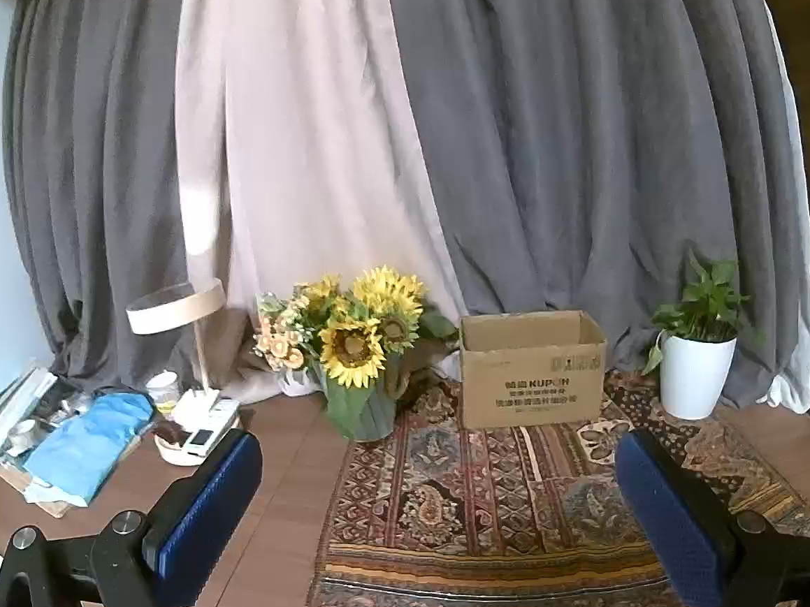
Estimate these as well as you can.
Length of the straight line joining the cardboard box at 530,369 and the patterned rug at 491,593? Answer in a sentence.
Going straight from the cardboard box at 530,369 to the patterned rug at 491,593 covers 34.7 cm.
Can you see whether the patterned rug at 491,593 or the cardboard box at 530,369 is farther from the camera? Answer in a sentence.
Out of the patterned rug at 491,593 and the cardboard box at 530,369, the one further from the camera is the cardboard box.
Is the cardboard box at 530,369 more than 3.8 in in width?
yes
